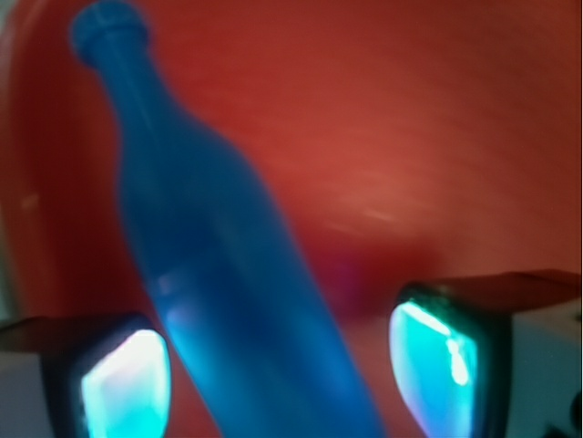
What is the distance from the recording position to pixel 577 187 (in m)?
0.088
